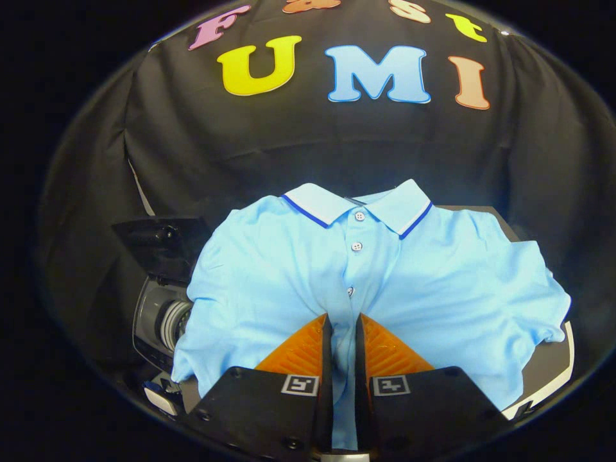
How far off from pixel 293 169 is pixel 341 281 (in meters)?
0.705

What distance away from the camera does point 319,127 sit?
0.678 metres

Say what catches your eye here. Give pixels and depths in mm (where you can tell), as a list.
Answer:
- washing machine (160, 314)
- white collar (398, 208): 229 mm
- bench (558, 373)
- light blue polo shirt (444, 283): 153 mm

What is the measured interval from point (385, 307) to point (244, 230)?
0.579ft

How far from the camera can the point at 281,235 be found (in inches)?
8.97

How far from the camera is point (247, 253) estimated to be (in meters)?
0.212

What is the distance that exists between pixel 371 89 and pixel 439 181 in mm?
503

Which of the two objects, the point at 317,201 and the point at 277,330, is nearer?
the point at 277,330

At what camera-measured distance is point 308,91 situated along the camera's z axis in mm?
593

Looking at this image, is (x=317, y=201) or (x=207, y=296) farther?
(x=317, y=201)

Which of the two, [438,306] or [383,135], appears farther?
[383,135]

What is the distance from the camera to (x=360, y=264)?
0.182 metres

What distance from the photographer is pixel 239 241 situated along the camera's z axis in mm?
226

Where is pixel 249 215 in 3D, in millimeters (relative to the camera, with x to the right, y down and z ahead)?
(-73, -22, 256)

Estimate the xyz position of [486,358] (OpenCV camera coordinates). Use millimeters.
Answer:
(127, 111, 83)

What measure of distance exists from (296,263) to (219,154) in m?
0.757

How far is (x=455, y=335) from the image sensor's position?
11.1cm

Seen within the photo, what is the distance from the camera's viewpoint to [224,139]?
2.327 feet
